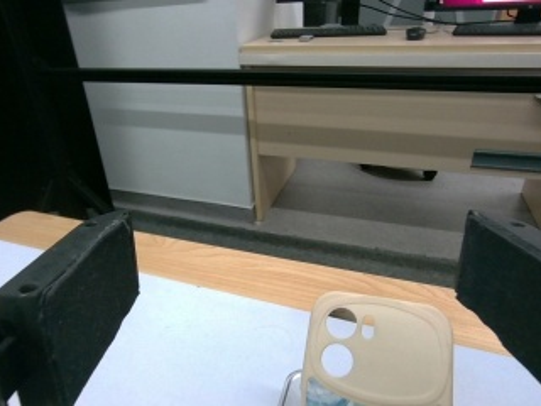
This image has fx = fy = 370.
1. How much further from the lens than the phone case seen at x=379, y=356 is the point at x=87, y=156?
Approx. 1.25 metres.
